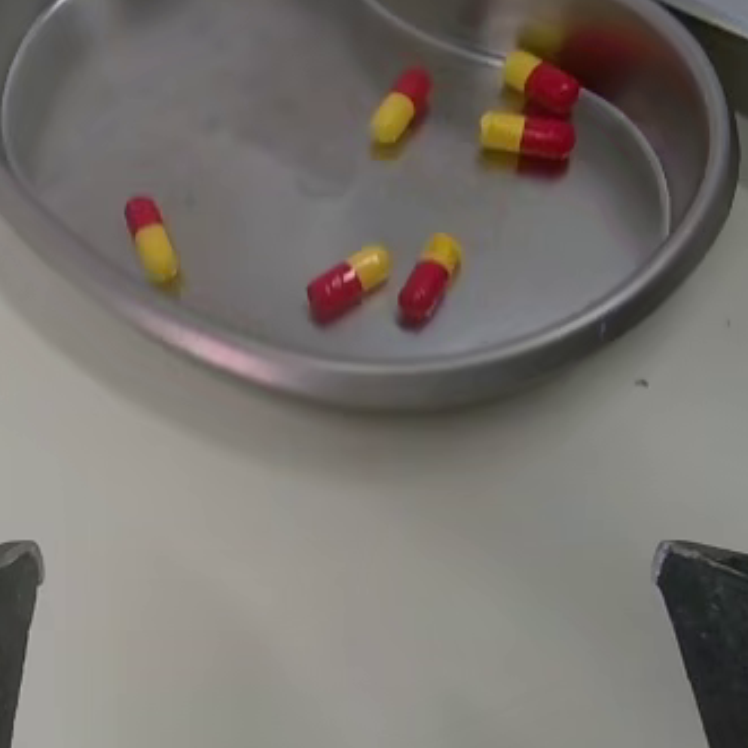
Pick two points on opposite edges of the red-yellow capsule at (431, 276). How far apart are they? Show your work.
Actual size ≈ 2.1 cm
Edges: (406, 327), (451, 238)
Size in the image = √((451 - 406)² + (327 - 238)²) = 100 px
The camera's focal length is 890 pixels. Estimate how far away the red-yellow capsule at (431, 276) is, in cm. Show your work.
Depth = focal length × actual size / size in the image = 890 × 2.1 / 100 = 18.7 cm
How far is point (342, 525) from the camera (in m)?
0.165
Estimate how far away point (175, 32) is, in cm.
22.7
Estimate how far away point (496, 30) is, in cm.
19.3
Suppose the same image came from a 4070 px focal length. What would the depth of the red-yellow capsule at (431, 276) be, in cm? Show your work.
Depth = focal length × actual size / size in the image = 4070 × 2.1 / 100 = 85.5 cm
